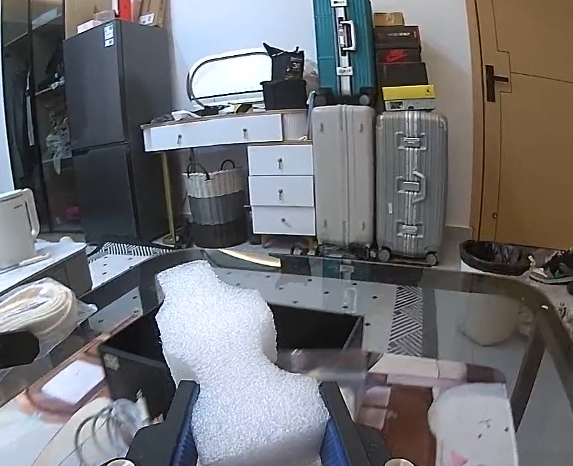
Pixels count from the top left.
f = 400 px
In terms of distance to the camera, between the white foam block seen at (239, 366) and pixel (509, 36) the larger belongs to pixel (509, 36).
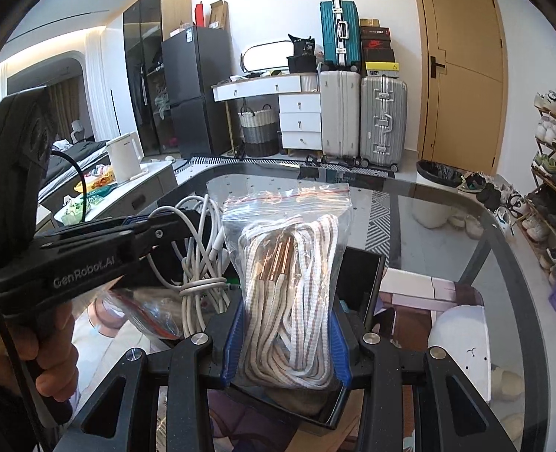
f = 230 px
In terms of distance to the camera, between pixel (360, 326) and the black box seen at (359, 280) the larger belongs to the black box seen at (359, 280).
